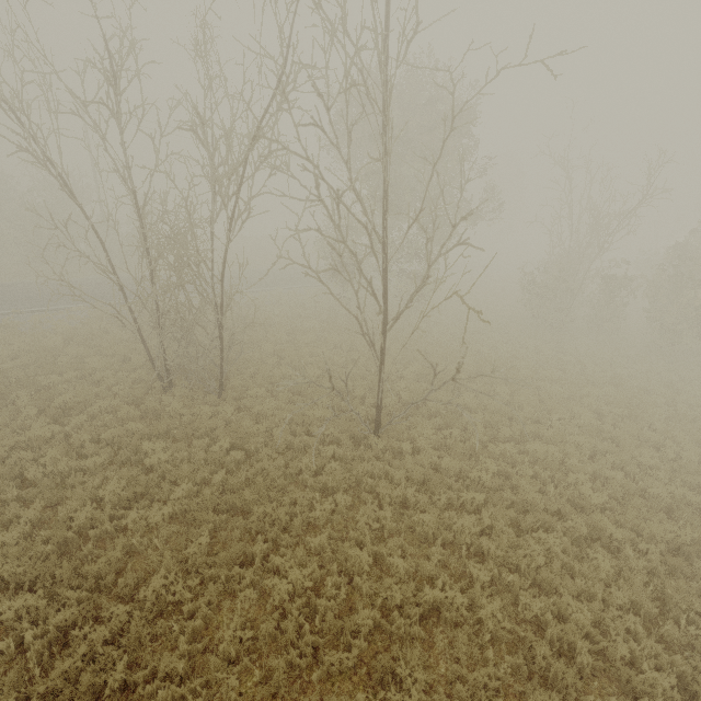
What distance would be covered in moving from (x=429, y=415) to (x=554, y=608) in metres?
6.64

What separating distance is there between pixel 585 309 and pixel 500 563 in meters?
25.9

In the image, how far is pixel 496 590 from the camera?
23.0 feet

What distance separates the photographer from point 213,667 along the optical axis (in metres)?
5.39

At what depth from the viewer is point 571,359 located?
17.4 meters

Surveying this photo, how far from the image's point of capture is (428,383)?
47.3 feet

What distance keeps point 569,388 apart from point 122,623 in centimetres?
1594

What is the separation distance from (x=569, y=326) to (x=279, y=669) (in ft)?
80.5

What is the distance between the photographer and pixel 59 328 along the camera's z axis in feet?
56.0

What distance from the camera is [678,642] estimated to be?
6418 mm

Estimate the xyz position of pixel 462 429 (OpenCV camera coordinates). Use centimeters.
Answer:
(376, 266, 1174)

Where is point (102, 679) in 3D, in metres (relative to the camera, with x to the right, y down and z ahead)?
(-3.61, 4.79, 5.10)

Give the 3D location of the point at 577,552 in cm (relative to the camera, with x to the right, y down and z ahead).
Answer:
(510, 453, 786)

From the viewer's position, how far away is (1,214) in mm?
29109

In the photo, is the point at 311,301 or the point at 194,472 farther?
the point at 311,301

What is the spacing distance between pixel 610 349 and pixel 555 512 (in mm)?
14204

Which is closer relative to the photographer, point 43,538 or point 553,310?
point 43,538

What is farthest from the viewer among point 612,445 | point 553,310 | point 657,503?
point 553,310

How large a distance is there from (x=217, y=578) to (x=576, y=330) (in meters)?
23.0

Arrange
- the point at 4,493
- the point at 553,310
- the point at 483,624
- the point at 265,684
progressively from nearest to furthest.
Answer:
the point at 265,684
the point at 483,624
the point at 4,493
the point at 553,310

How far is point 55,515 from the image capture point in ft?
26.1

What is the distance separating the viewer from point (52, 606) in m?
6.08

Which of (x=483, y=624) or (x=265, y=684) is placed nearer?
(x=265, y=684)
